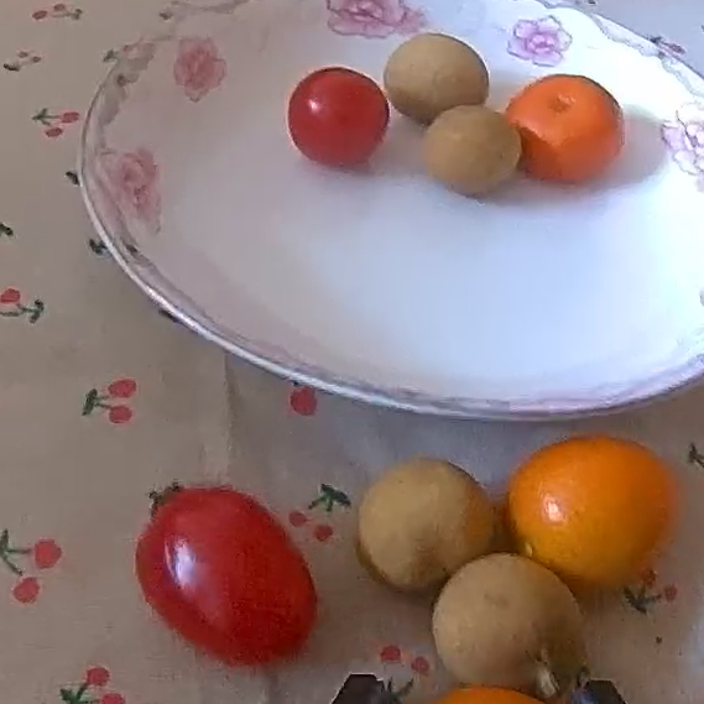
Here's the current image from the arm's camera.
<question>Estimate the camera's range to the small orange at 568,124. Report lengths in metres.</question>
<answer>0.25 m</answer>
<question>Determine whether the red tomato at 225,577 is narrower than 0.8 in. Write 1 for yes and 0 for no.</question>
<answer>0</answer>
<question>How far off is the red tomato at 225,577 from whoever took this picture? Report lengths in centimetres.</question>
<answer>16 cm</answer>
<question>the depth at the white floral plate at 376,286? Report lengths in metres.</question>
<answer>0.23 m</answer>
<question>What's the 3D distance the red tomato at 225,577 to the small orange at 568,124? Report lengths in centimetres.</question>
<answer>16 cm</answer>
